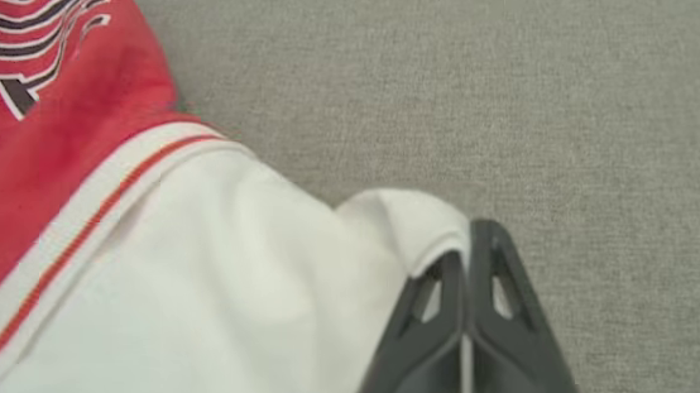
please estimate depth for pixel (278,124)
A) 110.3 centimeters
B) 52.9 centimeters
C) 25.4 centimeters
C
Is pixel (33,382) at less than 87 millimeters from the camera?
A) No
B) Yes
A
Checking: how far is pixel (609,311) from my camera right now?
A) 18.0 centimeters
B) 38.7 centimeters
A
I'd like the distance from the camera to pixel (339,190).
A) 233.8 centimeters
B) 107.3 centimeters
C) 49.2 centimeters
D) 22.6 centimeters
D
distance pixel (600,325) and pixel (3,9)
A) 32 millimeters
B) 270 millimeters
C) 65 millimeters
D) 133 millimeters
B
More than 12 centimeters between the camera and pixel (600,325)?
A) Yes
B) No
A
